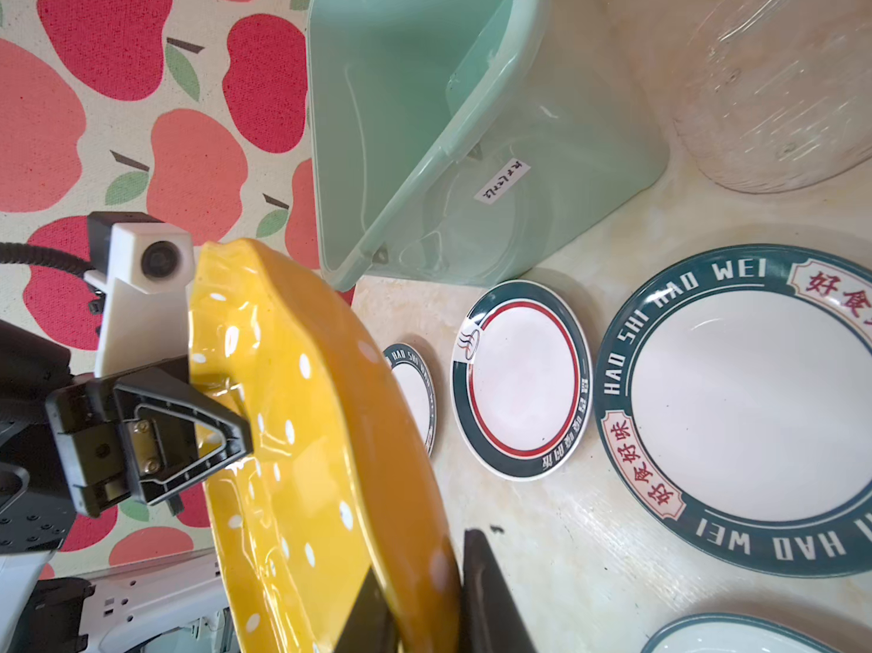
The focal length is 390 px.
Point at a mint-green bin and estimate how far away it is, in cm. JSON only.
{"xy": [484, 131], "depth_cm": 20.2}
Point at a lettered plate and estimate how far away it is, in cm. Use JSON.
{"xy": [789, 409], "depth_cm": 22.9}
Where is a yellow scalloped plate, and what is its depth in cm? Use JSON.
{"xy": [284, 548], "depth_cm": 17.5}
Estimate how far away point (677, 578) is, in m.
0.27
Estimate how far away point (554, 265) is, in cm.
38.4
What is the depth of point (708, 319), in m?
0.27
